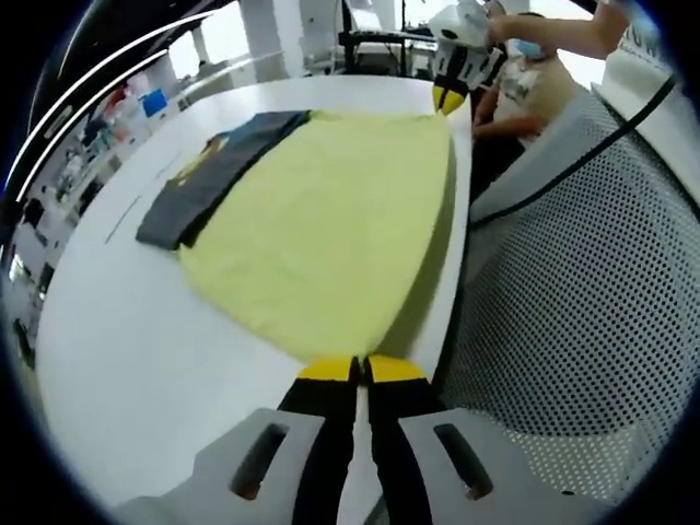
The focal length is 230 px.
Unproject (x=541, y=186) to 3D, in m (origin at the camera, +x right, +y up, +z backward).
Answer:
(0.130, 0.051, -0.122)

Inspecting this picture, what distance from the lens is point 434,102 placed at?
0.933 feet

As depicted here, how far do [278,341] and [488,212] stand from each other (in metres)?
0.21

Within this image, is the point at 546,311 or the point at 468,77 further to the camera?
the point at 468,77

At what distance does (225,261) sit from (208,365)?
0.09m

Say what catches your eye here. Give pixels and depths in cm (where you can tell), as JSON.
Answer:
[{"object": "pale yellow garment", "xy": [328, 219], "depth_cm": 20.7}, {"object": "white table", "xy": [120, 361]}]

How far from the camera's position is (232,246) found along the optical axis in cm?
19.8

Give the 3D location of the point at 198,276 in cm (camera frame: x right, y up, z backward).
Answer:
(-15.2, -1.7, -18.0)

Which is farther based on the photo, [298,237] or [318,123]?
[318,123]

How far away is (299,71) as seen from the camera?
279.8cm

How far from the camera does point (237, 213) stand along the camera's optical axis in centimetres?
22.5

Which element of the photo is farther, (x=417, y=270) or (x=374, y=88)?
(x=374, y=88)

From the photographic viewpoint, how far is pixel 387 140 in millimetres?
280

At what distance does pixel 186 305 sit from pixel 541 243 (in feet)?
0.94

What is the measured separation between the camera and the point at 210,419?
0.380ft

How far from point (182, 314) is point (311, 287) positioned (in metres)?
0.13

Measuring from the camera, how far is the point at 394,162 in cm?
24.9

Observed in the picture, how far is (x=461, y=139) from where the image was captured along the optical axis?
28.4cm
